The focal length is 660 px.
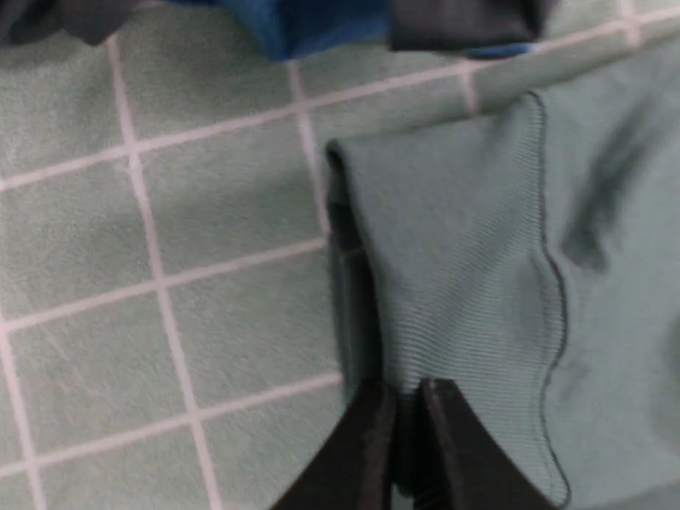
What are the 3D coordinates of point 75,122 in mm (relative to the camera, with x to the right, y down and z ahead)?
(-74, -37, 194)

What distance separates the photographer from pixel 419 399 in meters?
0.107

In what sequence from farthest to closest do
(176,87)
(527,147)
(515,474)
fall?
(176,87)
(527,147)
(515,474)

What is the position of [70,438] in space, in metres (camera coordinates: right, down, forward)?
(-0.075, 0.051, 0.192)

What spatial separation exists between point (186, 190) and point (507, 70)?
9.7 centimetres

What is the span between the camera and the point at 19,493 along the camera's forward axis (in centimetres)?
19.3

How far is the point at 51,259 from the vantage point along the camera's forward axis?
0.194 m

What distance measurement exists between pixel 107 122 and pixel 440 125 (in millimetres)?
93

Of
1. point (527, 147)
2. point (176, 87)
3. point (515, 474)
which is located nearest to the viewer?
point (515, 474)

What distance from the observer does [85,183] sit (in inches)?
7.61

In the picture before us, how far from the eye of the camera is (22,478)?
0.193 metres

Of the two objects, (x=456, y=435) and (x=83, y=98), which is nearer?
(x=456, y=435)

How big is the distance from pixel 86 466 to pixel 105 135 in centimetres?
9.2

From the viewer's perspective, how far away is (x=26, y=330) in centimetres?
19.4

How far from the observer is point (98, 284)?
193 millimetres

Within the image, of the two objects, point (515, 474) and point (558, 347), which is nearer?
point (515, 474)

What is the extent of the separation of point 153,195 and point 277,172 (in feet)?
0.115

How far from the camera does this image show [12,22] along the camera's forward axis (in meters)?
0.171

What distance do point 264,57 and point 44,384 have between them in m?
0.110

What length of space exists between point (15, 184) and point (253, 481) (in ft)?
0.349

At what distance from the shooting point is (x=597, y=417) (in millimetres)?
183

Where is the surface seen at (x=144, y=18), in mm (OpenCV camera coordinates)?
(-55, -66, 193)

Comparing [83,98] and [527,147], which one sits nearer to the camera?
[527,147]
